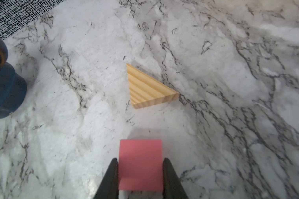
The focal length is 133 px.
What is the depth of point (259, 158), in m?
0.091
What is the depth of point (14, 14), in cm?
24.6
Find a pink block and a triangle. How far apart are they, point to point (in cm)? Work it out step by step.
Pink block: pixel (140, 151), depth: about 9.3 cm
Triangle: pixel (147, 88), depth: about 11.2 cm
Difference across the image: about 4.3 cm
Depth difference = 11.2 - 9.3 = 1.9 cm
Straight-line distance = sqrt(difference across the image^2 + depth difference^2) = sqrt(4.3^2 + 1.9^2) = 4.7 cm
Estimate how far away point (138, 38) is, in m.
0.153
